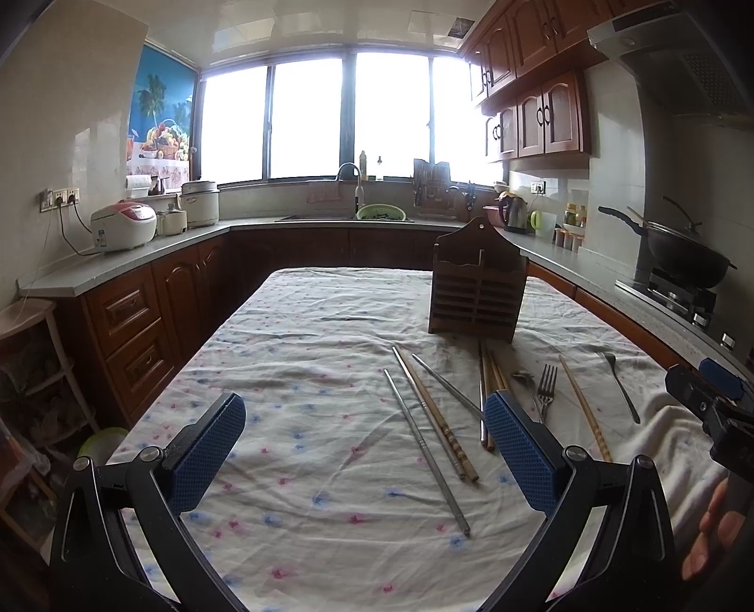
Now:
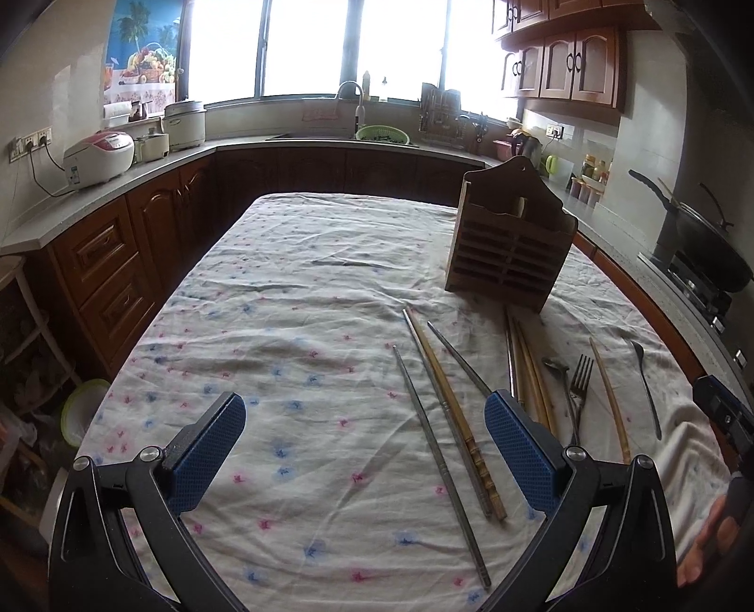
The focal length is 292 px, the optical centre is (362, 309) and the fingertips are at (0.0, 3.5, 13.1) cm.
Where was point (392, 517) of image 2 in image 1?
[382, 477]
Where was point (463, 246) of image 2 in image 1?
[438, 295]
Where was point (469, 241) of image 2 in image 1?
[442, 291]
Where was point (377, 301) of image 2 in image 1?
[372, 342]
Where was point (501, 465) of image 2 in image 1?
[473, 444]
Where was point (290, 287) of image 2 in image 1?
[305, 335]
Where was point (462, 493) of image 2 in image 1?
[439, 462]
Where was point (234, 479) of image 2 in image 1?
[262, 451]
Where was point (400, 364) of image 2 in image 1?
[389, 381]
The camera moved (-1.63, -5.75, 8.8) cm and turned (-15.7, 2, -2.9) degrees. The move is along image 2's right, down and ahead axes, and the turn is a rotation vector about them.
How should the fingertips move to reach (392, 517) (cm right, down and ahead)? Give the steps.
In image 1: (382, 477)
Lens distortion: too large to triangulate
Depth ≈ 15.0 cm
Right of the camera ≈ 1.9 cm
Down from the camera ≈ 13.3 cm
From the fingertips = (right, down, depth) - fingertips = (1.9, 13.3, 15.0) - (0.0, 3.5, 13.1) = (1.9, 9.8, 1.9) cm
Is that point where the fingertips would close? no
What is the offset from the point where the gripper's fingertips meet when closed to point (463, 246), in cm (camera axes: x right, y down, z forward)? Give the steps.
In image 1: (438, 295)
Lens distortion: too large to triangulate
Depth ≈ 32.6 cm
Right of the camera ≈ 11.9 cm
Down from the camera ≈ -7.4 cm
From the fingertips = (right, down, depth) - fingertips = (11.9, -7.4, 32.6) - (0.0, 3.5, 13.1) = (11.9, -10.9, 19.5) cm
Is that point where the fingertips would close? no
